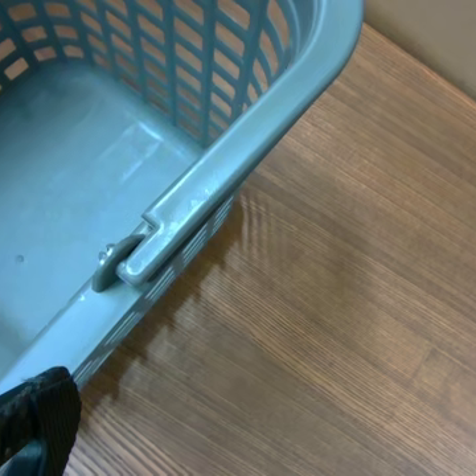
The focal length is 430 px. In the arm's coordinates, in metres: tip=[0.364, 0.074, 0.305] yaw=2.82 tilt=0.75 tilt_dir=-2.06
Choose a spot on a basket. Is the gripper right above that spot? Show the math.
Basket: pixel (78, 118)
Where the gripper would land: (238, 367)
Gap right in the image ≈ -0.162 m
Gap up in the image ≈ 0.225 m
Image right, in the arm's axes = (cos(yaw), sin(yaw)) = (cos(2.82), sin(2.82)) = (-0.949, 0.316)
Image up, in the arm's axes = (-sin(yaw), cos(yaw)) = (-0.316, -0.949)
Move = gap right × image right + gap up × image up = -0.162 × (-0.949, 0.316) + 0.225 × (-0.316, -0.949) = (0.083, -0.265) m
New position = tip + move = (0.364, 0.074) + (0.083, -0.265) = (0.447, -0.191) m
Length of the move = √(0.083² + (-0.265)²) = 0.278 m
Lined up (within 0.02 m)? 0.278 ≥ 0.02, so no
